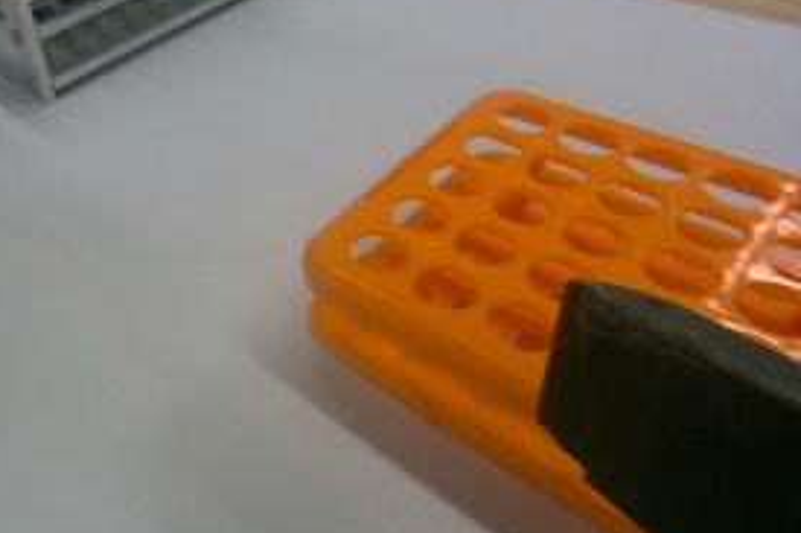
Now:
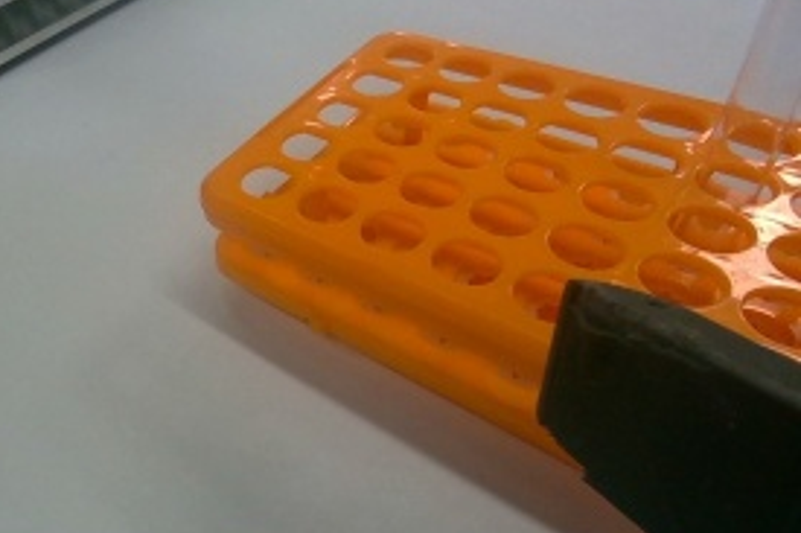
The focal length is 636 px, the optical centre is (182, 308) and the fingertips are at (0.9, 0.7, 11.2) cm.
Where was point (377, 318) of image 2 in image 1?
[487, 411]
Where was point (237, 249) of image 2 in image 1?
[333, 315]
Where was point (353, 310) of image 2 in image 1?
[460, 398]
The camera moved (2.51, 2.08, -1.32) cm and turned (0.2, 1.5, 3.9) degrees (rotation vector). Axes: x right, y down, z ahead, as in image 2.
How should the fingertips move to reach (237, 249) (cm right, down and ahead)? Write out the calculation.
In image 1: (333, 315)
Lens distortion: small
Corrected for the turn = (333, 315) rotated by (-0.2, -1.5, -3.9) degrees = (316, 308)
Disparity in x = 316 − 237 = 79 px
Pixels from centre = 316 − 182 = 134 px
Depth = (focal length × move right − pixels from centre × move ahead) ÷ disparity = (636 × 2.51 − 134 × (-1.32)) ÷ 79 = (1596.36 − (-176.88)) ÷ 79 = 1773.24 ÷ 79 = 22.4 cm
Right of the camera = (x − centre x) × depth ÷ focal length = (237 − 182) × 22.4 ÷ 636 = 1.9 cm
Down from the camera = (y − centre y) × depth ÷ focal length = (249 − 308) × 22.4 ÷ 636 = -2.1 cm
From the fingertips = (right, down, depth) − fingertips = (1.9, -2.1, 22.4) − (0.9, 0.7, 11.2) = (1.0, -2.8, 11.2) cm
Between the fingers? no
